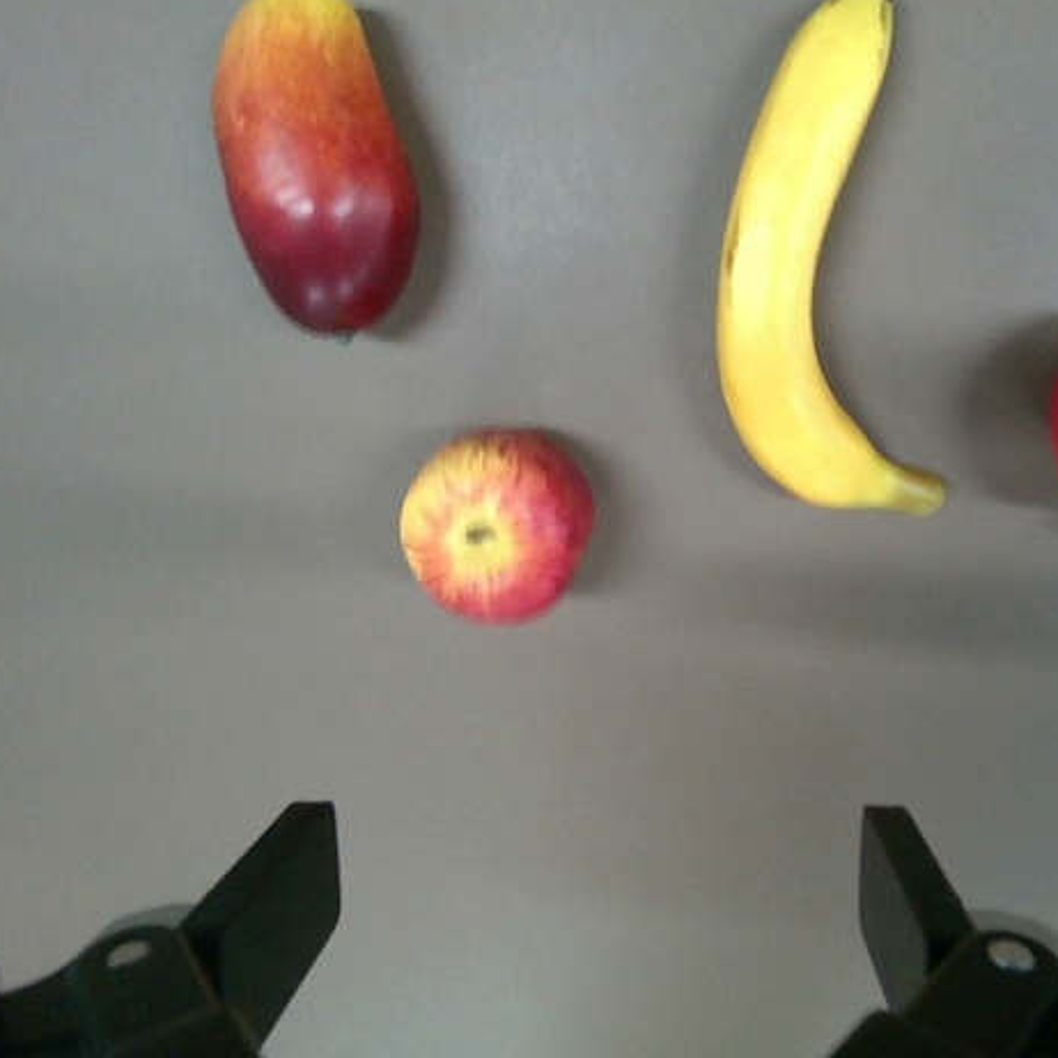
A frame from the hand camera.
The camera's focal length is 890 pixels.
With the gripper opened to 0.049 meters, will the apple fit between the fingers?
no
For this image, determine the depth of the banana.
Estimated at 0.313 meters.
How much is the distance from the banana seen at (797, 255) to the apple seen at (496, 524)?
Estimated: 0.144 meters.
